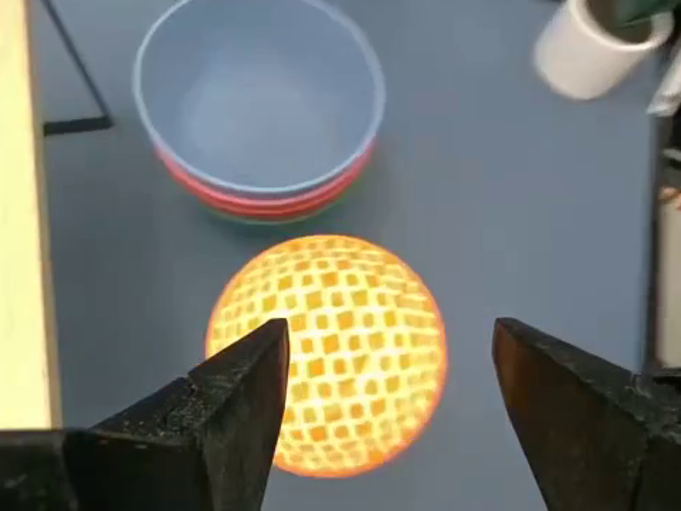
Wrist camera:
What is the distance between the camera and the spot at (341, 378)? Around 223 millimetres.
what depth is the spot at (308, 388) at Around 222 millimetres.
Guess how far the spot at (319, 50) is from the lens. Around 325 millimetres.
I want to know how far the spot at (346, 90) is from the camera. Around 329 millimetres.
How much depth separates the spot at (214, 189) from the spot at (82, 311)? Around 83 millimetres.
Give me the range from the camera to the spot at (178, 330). Around 357 millimetres.
